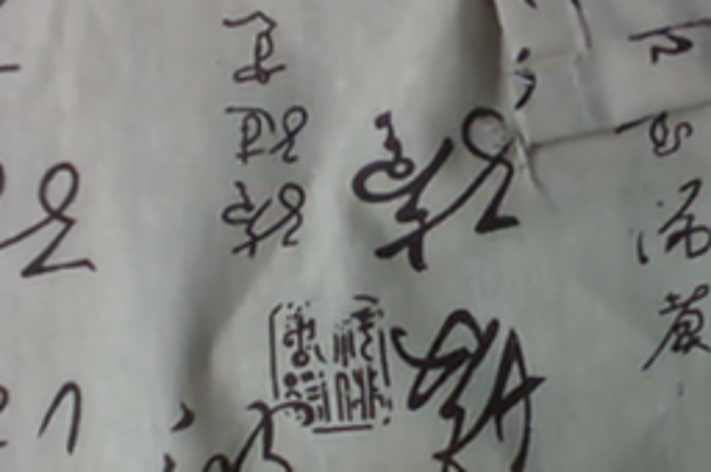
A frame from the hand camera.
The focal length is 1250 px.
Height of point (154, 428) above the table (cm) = 0.0
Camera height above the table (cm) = 29.5
